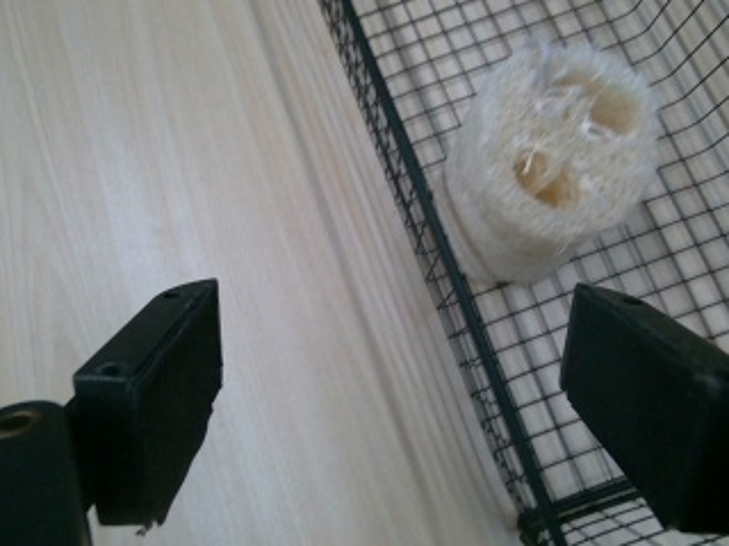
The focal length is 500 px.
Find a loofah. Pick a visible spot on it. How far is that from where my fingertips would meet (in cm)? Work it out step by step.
Where the fingertips would meet: pixel (382, 301), depth ≈ 11.2 cm
Loofah: pixel (550, 167), depth ≈ 15.3 cm
Forward = object depth − fingertip depth = 15.3 − 11.2 = 4.1 cm
Right of the fingertips ≈ 5.5 cm
Down from the fingertips ≈ -3.9 cm
Straight-line distance = √(forward² + right² + down²) = √(4.1² + 5.5² + (-3.9)²) = 7.9 cm
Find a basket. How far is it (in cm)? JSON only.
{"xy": [718, 251], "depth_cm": 22.2}
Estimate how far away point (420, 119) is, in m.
0.245
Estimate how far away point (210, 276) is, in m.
0.237
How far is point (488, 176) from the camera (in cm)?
15.2
